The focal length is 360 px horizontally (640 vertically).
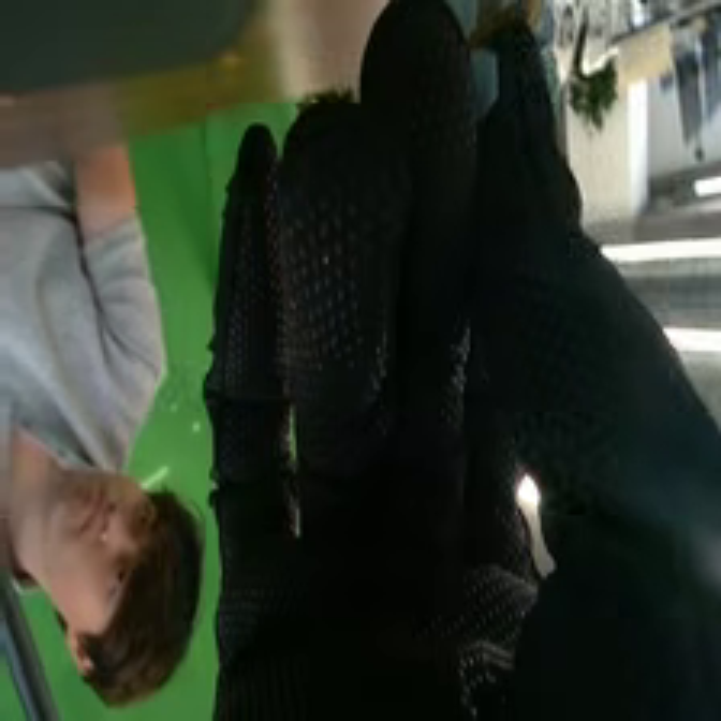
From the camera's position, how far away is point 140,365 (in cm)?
67.9

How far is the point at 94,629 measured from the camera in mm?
561

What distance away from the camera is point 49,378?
0.600 metres

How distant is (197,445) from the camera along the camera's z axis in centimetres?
102.6

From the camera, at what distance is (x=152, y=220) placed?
0.889 metres

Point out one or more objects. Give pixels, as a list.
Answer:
- green sprig (593, 94)

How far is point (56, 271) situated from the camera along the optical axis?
60.6 centimetres

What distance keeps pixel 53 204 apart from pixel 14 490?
0.279 meters

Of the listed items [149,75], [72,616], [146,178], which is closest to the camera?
[149,75]

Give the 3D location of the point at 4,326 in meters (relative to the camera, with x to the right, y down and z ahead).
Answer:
(-0.566, -0.028, 0.569)

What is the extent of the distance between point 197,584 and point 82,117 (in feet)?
1.550

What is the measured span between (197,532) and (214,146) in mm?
574

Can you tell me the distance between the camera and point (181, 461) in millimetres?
1011

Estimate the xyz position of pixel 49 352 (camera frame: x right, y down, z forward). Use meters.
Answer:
(-0.521, -0.005, 0.598)

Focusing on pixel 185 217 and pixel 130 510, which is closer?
pixel 130 510

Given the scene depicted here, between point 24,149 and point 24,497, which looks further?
point 24,497

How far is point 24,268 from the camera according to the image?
57.7 cm

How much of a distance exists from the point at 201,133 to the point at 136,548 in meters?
0.611
